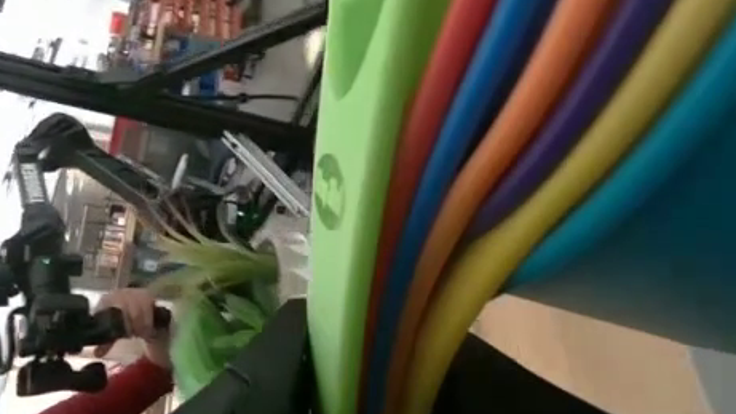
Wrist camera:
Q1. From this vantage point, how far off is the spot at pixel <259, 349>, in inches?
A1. It's 3.1 inches away.

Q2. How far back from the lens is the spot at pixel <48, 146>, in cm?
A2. The depth is 78.1 centimetres.

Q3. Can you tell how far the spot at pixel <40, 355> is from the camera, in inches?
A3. The depth is 21.8 inches.

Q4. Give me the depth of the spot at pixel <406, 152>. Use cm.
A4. Maybe 6.2 centimetres.

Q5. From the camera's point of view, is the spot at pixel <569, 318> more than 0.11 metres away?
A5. yes

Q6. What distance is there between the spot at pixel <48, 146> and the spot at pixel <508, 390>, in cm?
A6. Best guess: 89.6 centimetres.

